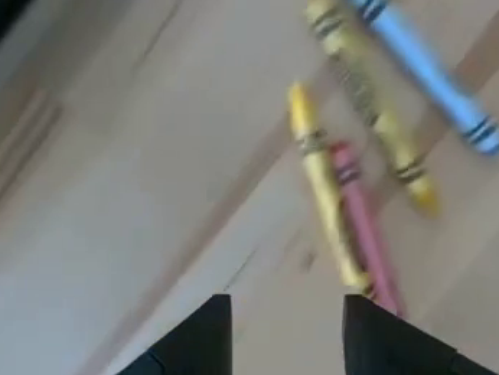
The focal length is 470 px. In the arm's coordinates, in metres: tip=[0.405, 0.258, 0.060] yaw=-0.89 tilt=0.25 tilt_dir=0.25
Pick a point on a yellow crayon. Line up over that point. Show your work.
Yellow crayon: at (341, 39)
Going straight down, the gripper lands at: (258, 267)
Gap right in the picture ≈ 0.029 m
Gap up in the picture ≈ 0.082 m
Picture right, in the arm's axes = (cos(yaw), sin(yaw)) = (cos(-0.89), sin(-0.89)) = (0.629, -0.777)
Picture up, in the arm's axes = (-sin(yaw), cos(yaw)) = (0.777, 0.629)
Move = gap right · picture right + gap up · picture up = 0.029 · (0.629, -0.777) + 0.082 · (0.777, 0.629) = (0.082, 0.029) m
Target = tip + move = (0.405, 0.258) + (0.082, 0.029) = (0.487, 0.287) m
Distance to move = √(0.082² + 0.029²) = 0.087 m
Lined up already (within 0.02 m)? 0.087 ≥ 0.02, so no
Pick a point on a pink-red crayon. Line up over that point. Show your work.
Pink-red crayon: at (359, 214)
Going straight down, the gripper lands at: (258, 267)
Gap right in the picture ≈ 0.037 m
Gap up in the picture ≈ 0.020 m
Picture right, in the arm's axes = (cos(yaw), sin(yaw)) = (cos(-0.89), sin(-0.89)) = (0.629, -0.777)
Picture up, in the arm's axes = (-sin(yaw), cos(yaw)) = (0.777, 0.629)
Move = gap right · picture right + gap up · picture up = 0.037 · (0.629, -0.777) + 0.020 · (0.777, 0.629) = (0.039, -0.016) m
Target = tip + move = (0.405, 0.258) + (0.039, -0.016) = (0.444, 0.242) m
Distance to move = √(0.039² + (-0.016)²) = 0.042 m
Lined up already (within 0.02 m)? 0.042 ≥ 0.02, so no
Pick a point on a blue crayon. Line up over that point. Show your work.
Blue crayon: at (382, 16)
Going straight down, the gripper lands at: (258, 267)
Gap right in the picture ≈ 0.044 m
Gap up in the picture ≈ 0.089 m
Picture right, in the arm's axes = (cos(yaw), sin(yaw)) = (cos(-0.89), sin(-0.89)) = (0.629, -0.777)
Picture up, in the arm's axes = (-sin(yaw), cos(yaw)) = (0.777, 0.629)
Move = gap right · picture right + gap up · picture up = 0.044 · (0.629, -0.777) + 0.089 · (0.777, 0.629) = (0.097, 0.022) m
Target = tip + move = (0.405, 0.258) + (0.097, 0.022) = (0.502, 0.280) m
Distance to move = √(0.097² + 0.022²) = 0.099 m
Lined up already (within 0.02 m)? 0.099 ≥ 0.02, so no
